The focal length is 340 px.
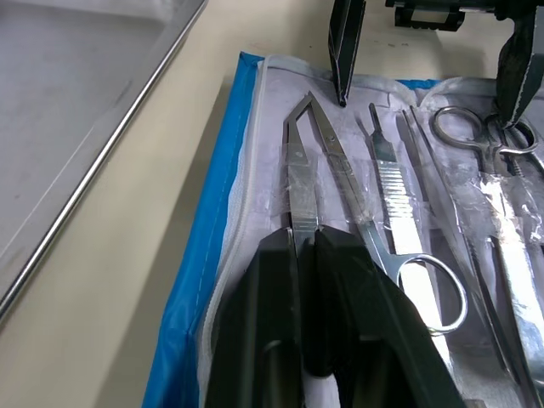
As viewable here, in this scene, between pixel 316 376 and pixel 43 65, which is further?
pixel 43 65

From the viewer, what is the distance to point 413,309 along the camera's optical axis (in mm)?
63

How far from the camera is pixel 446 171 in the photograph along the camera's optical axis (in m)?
0.128

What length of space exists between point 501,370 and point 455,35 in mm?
198

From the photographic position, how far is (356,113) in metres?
0.156

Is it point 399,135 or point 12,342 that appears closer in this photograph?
point 12,342

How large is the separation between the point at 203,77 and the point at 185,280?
127mm

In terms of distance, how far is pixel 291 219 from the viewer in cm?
11.0

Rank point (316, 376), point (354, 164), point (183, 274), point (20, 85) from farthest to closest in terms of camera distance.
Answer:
point (20, 85) → point (354, 164) → point (183, 274) → point (316, 376)

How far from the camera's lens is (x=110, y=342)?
0.108m

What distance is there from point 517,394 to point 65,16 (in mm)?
313

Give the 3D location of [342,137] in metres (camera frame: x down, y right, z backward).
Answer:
(-0.027, 0.028, -0.138)

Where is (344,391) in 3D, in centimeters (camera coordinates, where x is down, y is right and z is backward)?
(3.7, 1.4, -6.6)

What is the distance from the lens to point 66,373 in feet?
0.343

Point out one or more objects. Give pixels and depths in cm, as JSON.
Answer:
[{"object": "pointed silvery forceps", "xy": [305, 162], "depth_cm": 12.6}]

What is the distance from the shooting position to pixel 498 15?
17.1 cm

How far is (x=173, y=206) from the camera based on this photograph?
136 millimetres

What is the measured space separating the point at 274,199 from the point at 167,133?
0.077 meters
